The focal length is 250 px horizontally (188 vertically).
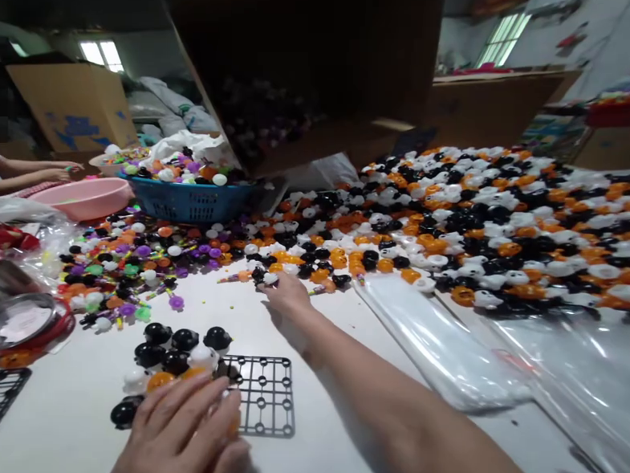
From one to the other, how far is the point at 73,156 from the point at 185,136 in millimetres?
1063

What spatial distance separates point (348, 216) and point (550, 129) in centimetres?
231.2

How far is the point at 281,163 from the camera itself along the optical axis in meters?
0.829

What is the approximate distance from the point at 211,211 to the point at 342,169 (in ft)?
1.722

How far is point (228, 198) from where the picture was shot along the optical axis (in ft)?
2.038

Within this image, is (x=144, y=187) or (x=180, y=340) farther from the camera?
(x=144, y=187)

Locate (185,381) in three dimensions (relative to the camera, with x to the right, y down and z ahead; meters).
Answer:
(-0.120, 0.183, 0.205)

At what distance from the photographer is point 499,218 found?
806 mm

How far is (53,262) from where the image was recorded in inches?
20.21

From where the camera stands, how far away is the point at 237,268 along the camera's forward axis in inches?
24.30

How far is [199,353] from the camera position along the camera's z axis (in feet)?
0.938

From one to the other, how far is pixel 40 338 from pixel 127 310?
0.571 ft

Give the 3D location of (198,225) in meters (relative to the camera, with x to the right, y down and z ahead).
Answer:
(-0.316, -0.044, 0.647)

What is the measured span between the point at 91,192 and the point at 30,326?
651 mm

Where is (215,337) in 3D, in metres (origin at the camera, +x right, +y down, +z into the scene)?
(-0.135, 0.186, 0.318)

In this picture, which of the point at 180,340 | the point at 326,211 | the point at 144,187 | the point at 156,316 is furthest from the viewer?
the point at 326,211

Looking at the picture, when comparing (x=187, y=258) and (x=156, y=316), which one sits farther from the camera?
(x=187, y=258)

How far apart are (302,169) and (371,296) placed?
0.581 meters

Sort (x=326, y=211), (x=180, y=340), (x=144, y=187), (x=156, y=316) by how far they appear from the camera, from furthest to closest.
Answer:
(x=326, y=211)
(x=144, y=187)
(x=156, y=316)
(x=180, y=340)

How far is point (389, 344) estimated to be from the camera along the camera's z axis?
0.484 metres

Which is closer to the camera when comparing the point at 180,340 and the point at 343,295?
the point at 180,340

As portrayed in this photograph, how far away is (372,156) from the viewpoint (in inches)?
45.59

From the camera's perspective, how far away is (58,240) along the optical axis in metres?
0.572
